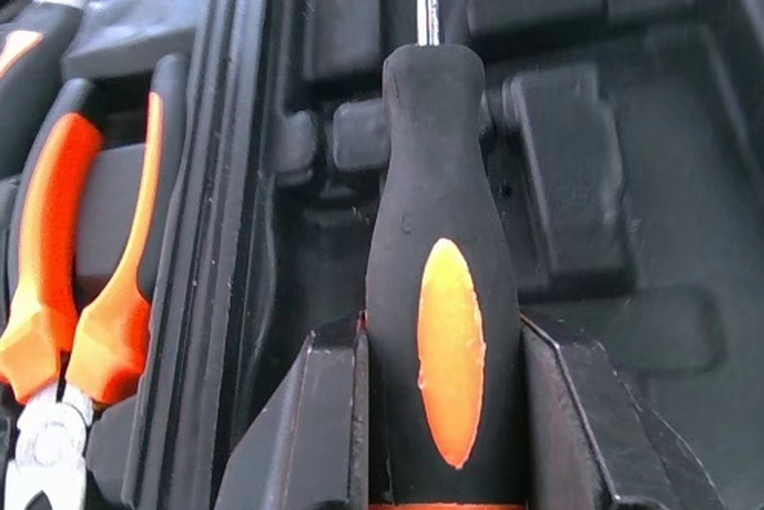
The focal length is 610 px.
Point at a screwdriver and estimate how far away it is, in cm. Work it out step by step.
Position in the image: (441, 314)
Edges: (370, 257), (510, 255)
Apparent size = √((510 − 370)² + (257 − 255)²) = 140 px
Real size ≈ 1.9 cm
Depth = focal length × real size ÷ apparent size = 610 × 1.9 ÷ 140 = 8.3 cm
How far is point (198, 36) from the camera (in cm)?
17.1
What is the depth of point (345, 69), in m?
0.167
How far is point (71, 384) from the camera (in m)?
0.143
